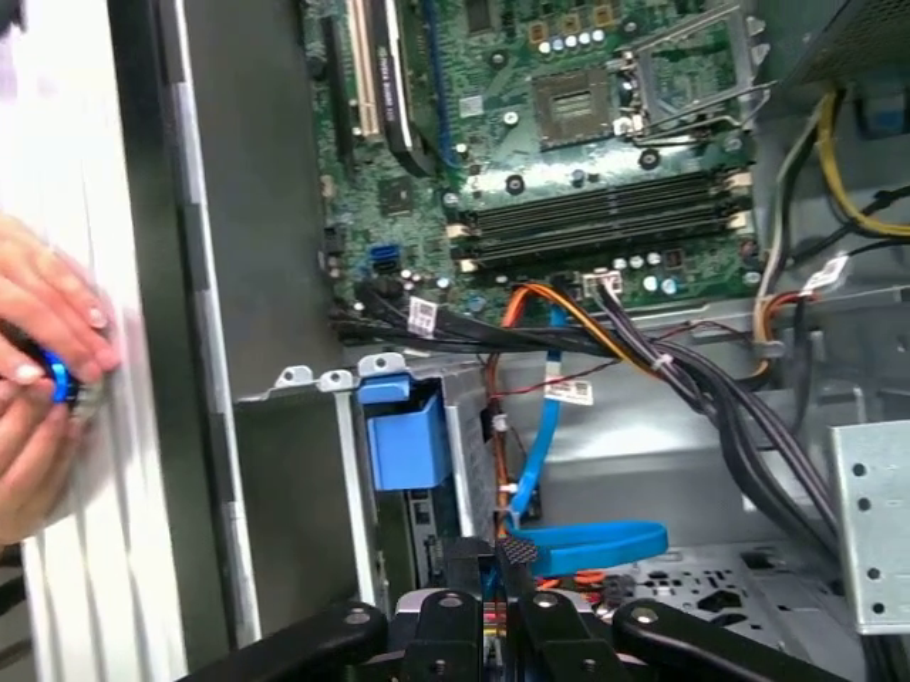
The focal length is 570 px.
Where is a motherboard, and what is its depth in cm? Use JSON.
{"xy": [509, 141], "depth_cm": 32.9}
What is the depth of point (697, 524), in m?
0.324
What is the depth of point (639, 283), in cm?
31.0
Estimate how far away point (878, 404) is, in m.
0.201
